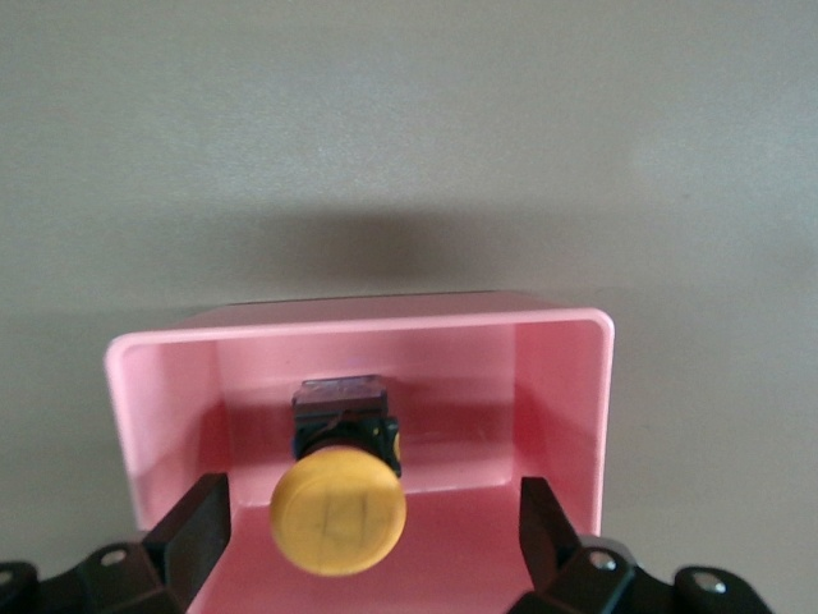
left or right from the fingertips to the pink bin at (499,376):
right
fingertip distance (the yellow button at (339,504)):
3.1 centimetres
the pink bin at (499,376) approach depth from the jaw tips:
5.8 centimetres
